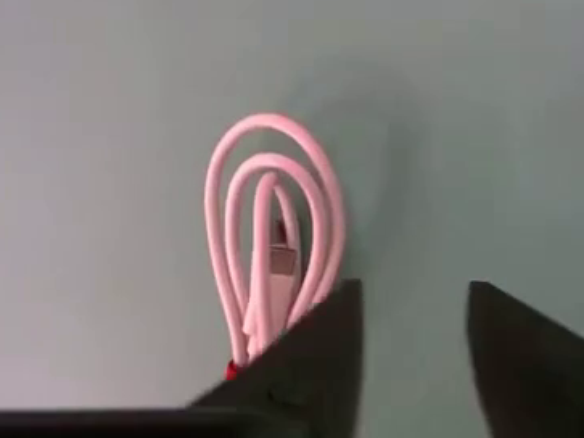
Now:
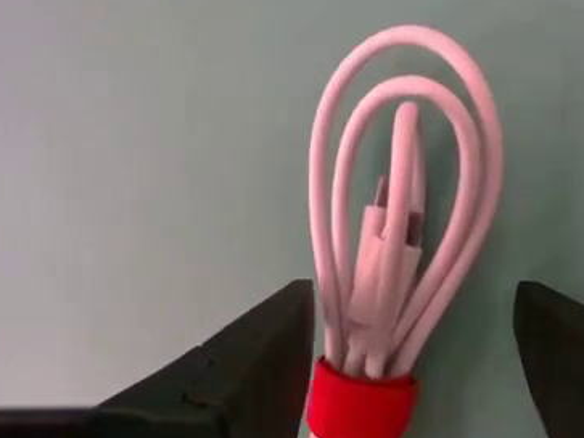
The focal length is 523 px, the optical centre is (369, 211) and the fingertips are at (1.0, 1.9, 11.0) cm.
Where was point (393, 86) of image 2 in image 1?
[257, 161]
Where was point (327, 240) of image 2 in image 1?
[225, 278]
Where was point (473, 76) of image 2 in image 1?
[315, 152]
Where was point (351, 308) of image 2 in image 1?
[245, 325]
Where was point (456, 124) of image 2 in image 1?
[305, 188]
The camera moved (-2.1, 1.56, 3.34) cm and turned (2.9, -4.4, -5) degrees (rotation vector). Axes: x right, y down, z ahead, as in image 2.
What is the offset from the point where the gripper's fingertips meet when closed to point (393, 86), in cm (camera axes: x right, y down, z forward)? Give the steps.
Same point in image 1: (257, 161)
Lens distortion: small
With the camera's turn undone = (257, 161) rotated by (-2.9, 4.4, 5) degrees = (302, 180)
Disparity in y = 180 - 86 = 94 px
Pixels from centre = 180 - 211 = -31 px
Depth = (focal length * move down - pixels from centre * move ahead) / disparity = (523 * 1.56 - (-31) * 3.34) / 94 = (815.88 - (-103.54)) / 94 = 919.42 / 94 = 9.8 cm
Right of the camera = (x - centre x) * depth / focal length = (393 - 369) * 9.8 / 523 = 0.4 cm
Down from the camera = (y - centre y) * depth / focal length = (86 - 211) * 9.8 / 523 = -2.3 cm
From the fingertips = (right, down, depth) - fingertips = (0.4, -2.3, 9.8) - (1.0, 1.9, 11.0) = (-0.6, -4.2, -1.2) cm
Between the fingers? no
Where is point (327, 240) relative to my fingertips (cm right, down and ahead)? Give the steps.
Same point in image 1: (225, 278)
Lens distortion: small
With the camera's turn undone = (225, 278) rotated by (-2.9, 4.4, 5) degrees = (260, 293)
Disparity in x = 260 - 327 = -67 px
Pixels from centre = 260 - 369 = -109 px
Depth = (focal length * move right - pixels from centre * move ahead) / disparity = (523 * (-2.1) - (-109) * 3.34) / (-67) = (-1098.3 - (-364.06)) / (-67) = -734.24 / (-67) = 11.0 cm
Right of the camera = (x - centre x) * depth / focal length = (327 - 369) * 11.0 / 523 = -0.9 cm
Down from the camera = (y - centre y) * depth / focal length = (240 - 211) * 11.0 / 523 = 0.6 cm
From the fingertips = (right, down, depth) - fingertips = (-0.9, 0.6, 11.0) - (1.0, 1.9, 11.0) = (-1.9, -1.3, 0.0) cm
Between the fingers? maybe
